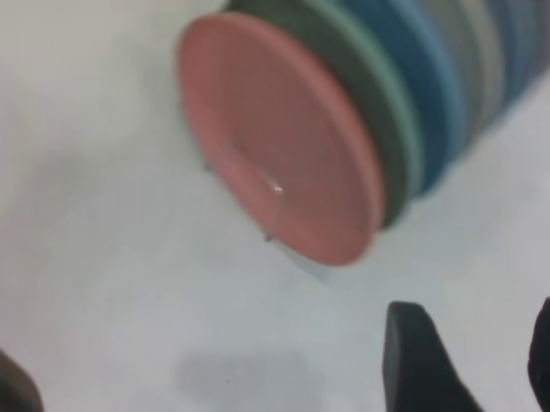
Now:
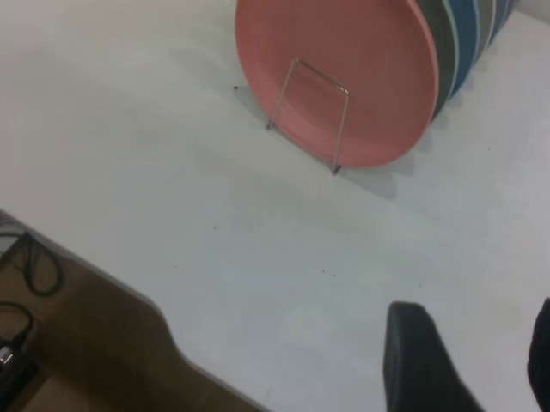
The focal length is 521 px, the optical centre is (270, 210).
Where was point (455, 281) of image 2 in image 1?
[363, 389]
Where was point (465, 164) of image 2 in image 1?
[415, 247]
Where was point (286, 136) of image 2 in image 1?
[223, 184]
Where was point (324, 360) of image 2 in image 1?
out of view
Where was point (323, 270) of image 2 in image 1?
[225, 359]
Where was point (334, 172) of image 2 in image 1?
[267, 239]
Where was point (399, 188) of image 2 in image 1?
[334, 268]
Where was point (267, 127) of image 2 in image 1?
[203, 167]
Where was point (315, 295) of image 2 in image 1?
[210, 388]
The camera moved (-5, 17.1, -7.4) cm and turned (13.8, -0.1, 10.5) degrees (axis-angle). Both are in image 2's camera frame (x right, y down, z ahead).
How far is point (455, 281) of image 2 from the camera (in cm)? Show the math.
Same point in image 1: (363, 389)
Lens distortion: small
Without the rotation = (363, 389) rotated by (-13.8, 0.1, -10.5) degrees = (422, 521)
Parallax in y = 521 − 281 = 240 px
Pixels from centre = 521 − 210 = 311 px
Depth = (focal length × move down − pixels from centre × move ahead) ÷ parallax = (521 × 17.1 − 311 × (-7.4)) ÷ 240 = (8909.1 − (-2301.4)) ÷ 240 = 11210.5 ÷ 240 = 46.7 cm
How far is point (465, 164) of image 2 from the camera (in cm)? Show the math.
Same point in image 1: (415, 247)
Lens distortion: small
Without the rotation = (415, 247) rotated by (-13.8, 0.1, -10.5) degrees = (438, 348)
Parallax in y = 348 − 164 = 184 px
Pixels from centre = 348 − 210 = 138 px
Depth = (focal length × move down − pixels from centre × move ahead) ÷ parallax = (521 × 17.1 − 138 × (-7.4)) ÷ 184 = (8909.1 − (-1021.2)) ÷ 184 = 9930.3 ÷ 184 = 54.0 cm
